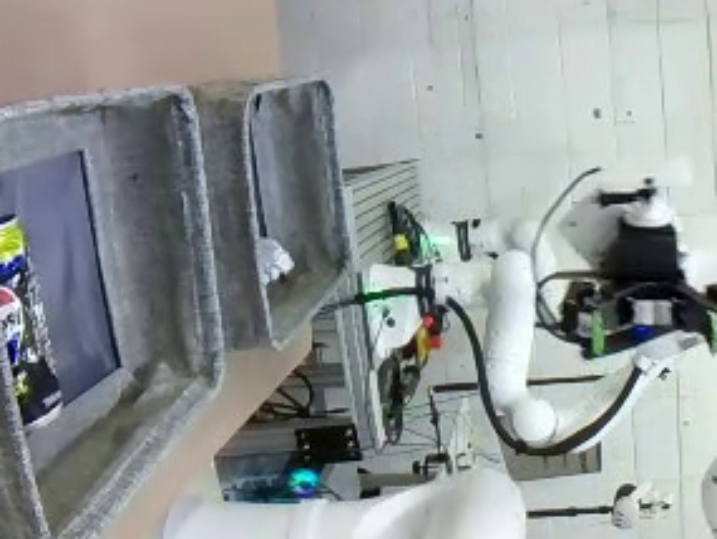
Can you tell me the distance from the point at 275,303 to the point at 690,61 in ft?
9.322

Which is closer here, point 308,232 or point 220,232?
point 220,232

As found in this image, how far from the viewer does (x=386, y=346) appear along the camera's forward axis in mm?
2057

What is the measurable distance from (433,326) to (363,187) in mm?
386

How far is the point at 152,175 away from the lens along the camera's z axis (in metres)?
0.648

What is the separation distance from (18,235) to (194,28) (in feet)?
1.402

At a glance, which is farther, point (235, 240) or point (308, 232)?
point (308, 232)

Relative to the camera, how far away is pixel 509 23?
337.2 cm

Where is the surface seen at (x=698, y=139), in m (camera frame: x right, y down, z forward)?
(1.290, -0.517, 3.324)

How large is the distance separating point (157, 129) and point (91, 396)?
0.620 ft

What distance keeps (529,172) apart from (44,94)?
9.930 feet

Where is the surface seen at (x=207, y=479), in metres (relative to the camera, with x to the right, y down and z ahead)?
(-0.187, 0.249, 1.078)

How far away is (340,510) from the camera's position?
3.157 feet

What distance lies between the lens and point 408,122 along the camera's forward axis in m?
3.520

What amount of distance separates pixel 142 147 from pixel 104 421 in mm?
193

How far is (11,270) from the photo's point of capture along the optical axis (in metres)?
0.457

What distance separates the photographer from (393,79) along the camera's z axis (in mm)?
3500

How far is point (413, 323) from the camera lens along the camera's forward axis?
209.2 centimetres

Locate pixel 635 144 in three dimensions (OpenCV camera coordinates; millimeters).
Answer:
(1049, -491, 3377)

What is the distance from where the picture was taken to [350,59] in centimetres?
351.9
